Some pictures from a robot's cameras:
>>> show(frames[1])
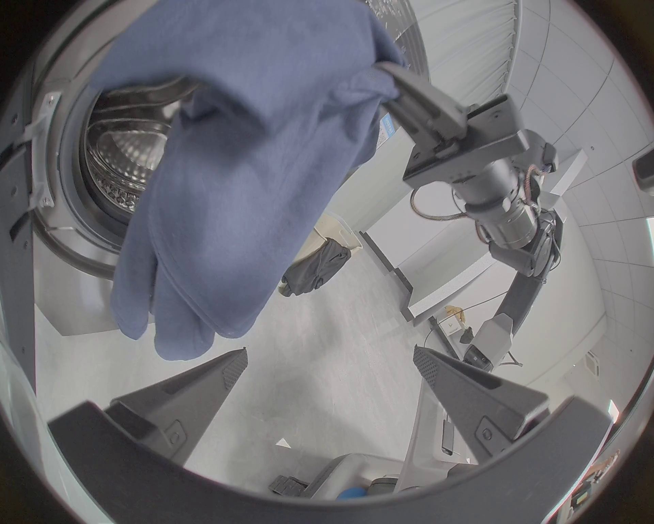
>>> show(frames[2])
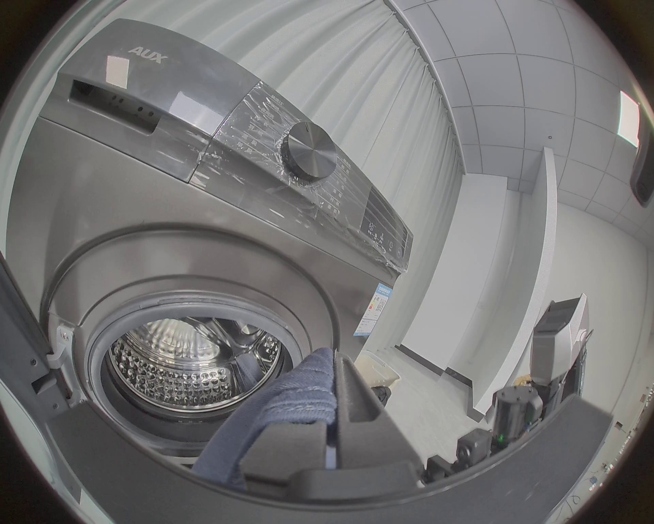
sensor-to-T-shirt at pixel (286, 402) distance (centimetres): 5
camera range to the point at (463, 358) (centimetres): 166
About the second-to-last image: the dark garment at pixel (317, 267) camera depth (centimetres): 68
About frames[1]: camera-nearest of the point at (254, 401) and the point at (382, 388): point at (254, 401)
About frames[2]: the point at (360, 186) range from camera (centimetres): 23
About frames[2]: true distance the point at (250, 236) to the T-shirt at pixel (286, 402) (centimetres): 14
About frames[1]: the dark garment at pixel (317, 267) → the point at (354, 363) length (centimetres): 56
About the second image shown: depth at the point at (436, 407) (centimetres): 102
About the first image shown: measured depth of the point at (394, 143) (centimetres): 112
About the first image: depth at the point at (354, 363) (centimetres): 83
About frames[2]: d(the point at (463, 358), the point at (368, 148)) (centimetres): 249
